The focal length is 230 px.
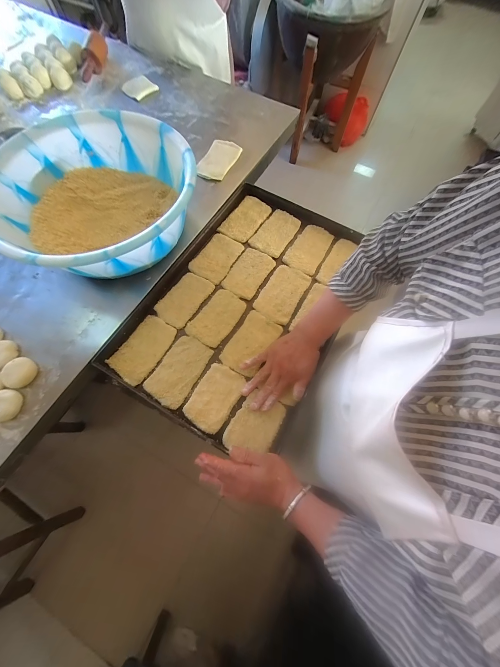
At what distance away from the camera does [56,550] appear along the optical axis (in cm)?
105.5

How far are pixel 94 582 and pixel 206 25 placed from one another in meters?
2.210

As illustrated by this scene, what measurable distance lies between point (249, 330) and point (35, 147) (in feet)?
1.994

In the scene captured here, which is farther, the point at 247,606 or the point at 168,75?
the point at 247,606

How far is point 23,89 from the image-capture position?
2.332 ft

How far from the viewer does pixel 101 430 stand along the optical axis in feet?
4.011

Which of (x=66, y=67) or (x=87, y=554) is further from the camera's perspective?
(x=87, y=554)

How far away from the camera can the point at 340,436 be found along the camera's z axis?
0.363m

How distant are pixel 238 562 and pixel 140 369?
4.711 feet

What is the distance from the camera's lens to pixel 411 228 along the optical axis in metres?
0.302

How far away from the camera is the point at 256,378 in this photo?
1.538 feet

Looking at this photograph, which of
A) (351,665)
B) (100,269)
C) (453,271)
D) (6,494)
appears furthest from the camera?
(6,494)

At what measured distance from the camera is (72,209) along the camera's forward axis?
546mm

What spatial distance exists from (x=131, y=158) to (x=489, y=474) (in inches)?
32.60

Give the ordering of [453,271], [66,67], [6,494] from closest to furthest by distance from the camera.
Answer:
[453,271] < [66,67] < [6,494]

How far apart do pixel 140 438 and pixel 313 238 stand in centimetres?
139.6

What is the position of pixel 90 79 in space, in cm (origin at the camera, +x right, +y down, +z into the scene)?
(-52.8, -83.7, 76.0)

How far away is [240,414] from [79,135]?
2.379 ft

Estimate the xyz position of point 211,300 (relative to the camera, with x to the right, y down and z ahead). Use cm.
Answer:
(-9.3, -7.8, 55.3)

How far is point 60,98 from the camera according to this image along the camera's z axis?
744 mm

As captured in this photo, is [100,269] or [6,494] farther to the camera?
[6,494]

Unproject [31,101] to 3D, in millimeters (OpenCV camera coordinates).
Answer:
(-687, -730, 725)

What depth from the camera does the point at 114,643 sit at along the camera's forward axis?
0.924 metres
